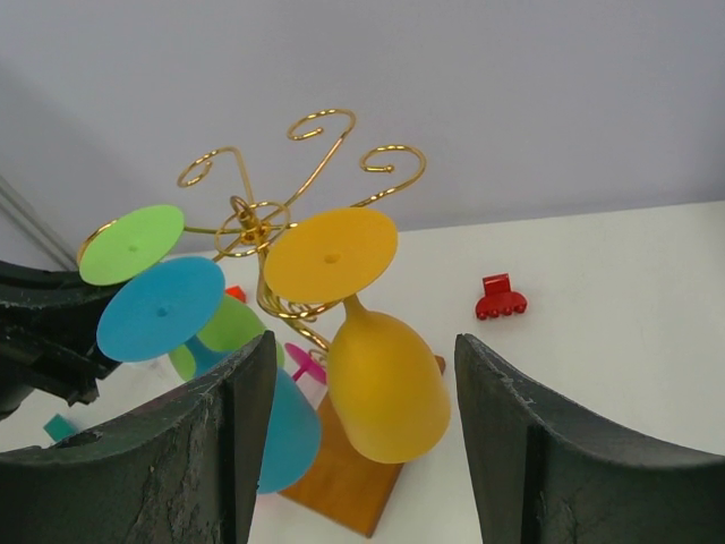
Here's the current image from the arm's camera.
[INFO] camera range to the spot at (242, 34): 610mm
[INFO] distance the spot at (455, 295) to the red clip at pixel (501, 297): 78mm
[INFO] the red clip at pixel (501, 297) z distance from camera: 600mm
